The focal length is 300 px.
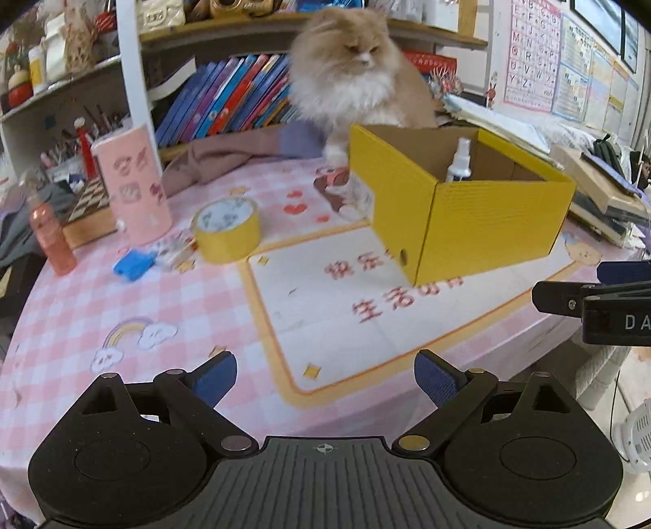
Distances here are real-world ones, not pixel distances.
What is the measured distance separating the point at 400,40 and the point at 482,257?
864 mm

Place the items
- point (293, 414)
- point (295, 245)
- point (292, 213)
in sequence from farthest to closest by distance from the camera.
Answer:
point (292, 213) → point (295, 245) → point (293, 414)

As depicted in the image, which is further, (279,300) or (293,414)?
(279,300)

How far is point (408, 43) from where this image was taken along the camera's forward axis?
757mm

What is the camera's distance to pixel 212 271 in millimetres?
332

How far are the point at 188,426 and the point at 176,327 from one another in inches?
9.21

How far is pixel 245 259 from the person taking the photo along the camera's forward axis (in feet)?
1.137

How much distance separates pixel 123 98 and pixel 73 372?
78.1cm

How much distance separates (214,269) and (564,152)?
69.9 centimetres

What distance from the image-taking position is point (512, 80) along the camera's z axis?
1002 mm

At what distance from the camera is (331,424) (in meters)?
0.208

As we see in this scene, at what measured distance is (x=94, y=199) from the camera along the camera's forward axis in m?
0.413

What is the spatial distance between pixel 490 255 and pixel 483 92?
741 millimetres

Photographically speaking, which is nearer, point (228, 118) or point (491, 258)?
point (491, 258)

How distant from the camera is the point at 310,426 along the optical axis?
8.05 inches

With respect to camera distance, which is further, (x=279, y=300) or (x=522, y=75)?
(x=522, y=75)

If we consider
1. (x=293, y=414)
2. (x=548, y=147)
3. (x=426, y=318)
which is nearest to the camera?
(x=293, y=414)

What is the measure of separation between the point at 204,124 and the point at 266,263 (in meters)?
0.500

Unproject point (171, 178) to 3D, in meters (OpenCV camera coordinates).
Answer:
(-0.300, -0.198, 0.507)

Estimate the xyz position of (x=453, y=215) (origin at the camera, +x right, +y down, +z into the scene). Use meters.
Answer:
(0.115, -0.060, 0.257)

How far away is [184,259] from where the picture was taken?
0.349 meters

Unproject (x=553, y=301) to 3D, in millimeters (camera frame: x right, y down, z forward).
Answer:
(133, 12, 143)

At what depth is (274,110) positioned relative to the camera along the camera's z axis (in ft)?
2.167
